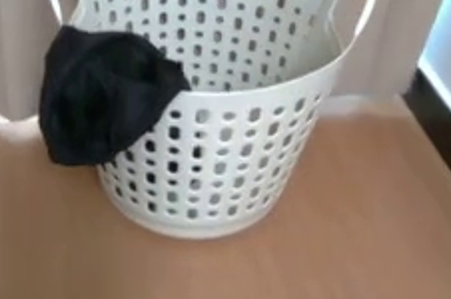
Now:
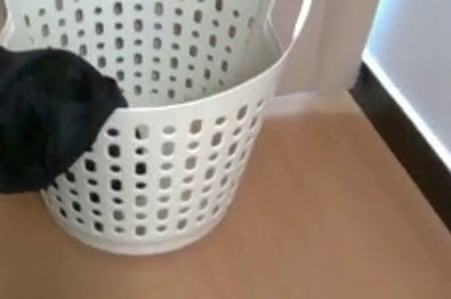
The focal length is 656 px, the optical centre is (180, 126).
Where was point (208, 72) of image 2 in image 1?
[265, 67]
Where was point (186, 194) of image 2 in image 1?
[239, 181]
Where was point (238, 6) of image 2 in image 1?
[300, 4]
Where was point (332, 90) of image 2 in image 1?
[386, 94]
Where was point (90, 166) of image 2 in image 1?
[150, 146]
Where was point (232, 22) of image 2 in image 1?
[293, 19]
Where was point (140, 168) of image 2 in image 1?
[197, 151]
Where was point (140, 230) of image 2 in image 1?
[192, 213]
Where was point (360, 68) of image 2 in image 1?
[415, 74]
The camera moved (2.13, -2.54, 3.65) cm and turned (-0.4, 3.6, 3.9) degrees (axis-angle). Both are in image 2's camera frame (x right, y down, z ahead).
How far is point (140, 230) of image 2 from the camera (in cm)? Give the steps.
Same point in image 1: (192, 213)
Lens distortion: small
Without the rotation = (192, 213) rotated by (0.4, -3.6, -3.9) degrees = (157, 209)
Shift in y = 209 − 230 = -21 px
Pixels from centre = 209 − 126 = 83 px
Depth = (focal length × move down − pixels from centre × move ahead) / shift = (656 × (-2.54) − 83 × 3.65) / (-21) = (-1666.24 − 302.95) / (-21) = -1969.19 / (-21) = 93.8 cm
